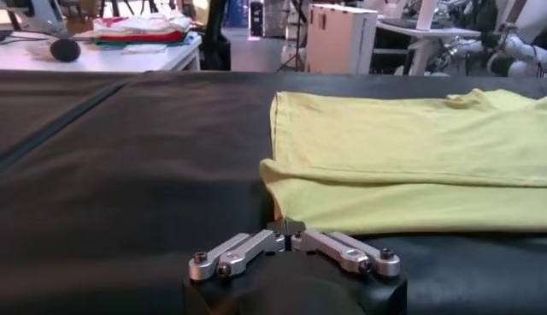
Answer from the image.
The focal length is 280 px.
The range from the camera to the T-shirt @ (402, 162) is 32 cm.
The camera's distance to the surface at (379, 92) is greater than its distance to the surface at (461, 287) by 36 cm.
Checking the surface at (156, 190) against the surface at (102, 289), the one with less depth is the surface at (102, 289).
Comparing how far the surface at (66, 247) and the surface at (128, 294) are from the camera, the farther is the surface at (66, 247).
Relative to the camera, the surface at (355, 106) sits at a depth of 46 cm.
